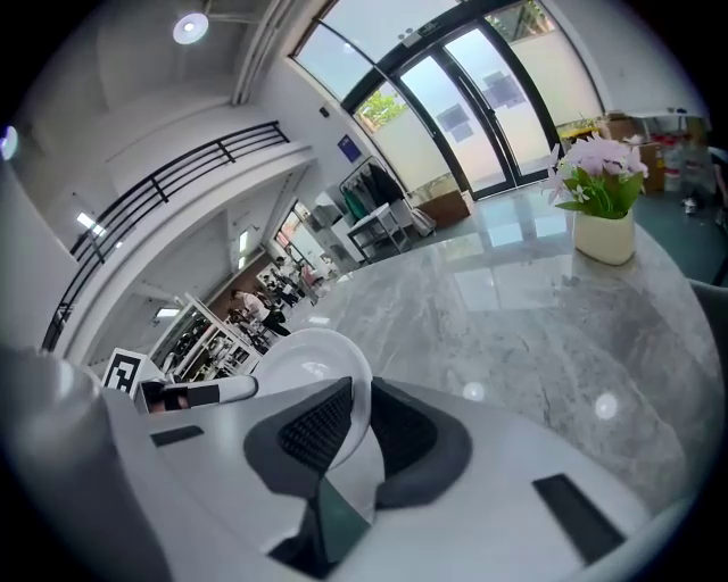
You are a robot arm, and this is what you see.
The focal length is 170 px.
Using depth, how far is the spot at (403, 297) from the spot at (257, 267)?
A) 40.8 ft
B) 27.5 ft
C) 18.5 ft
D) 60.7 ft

C

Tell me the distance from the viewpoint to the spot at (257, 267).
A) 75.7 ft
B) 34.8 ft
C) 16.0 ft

C

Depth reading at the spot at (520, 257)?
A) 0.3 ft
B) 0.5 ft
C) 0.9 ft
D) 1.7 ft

C

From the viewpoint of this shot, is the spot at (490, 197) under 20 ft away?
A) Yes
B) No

A

